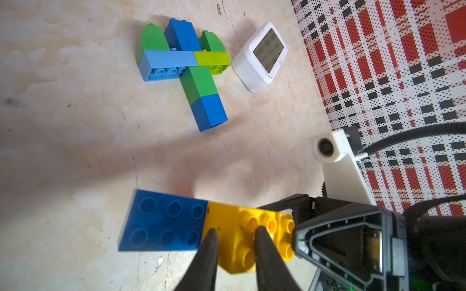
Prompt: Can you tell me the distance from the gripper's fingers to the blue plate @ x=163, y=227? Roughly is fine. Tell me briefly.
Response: The separation between the fingertips and the blue plate @ x=163, y=227 measures 0.04 meters.

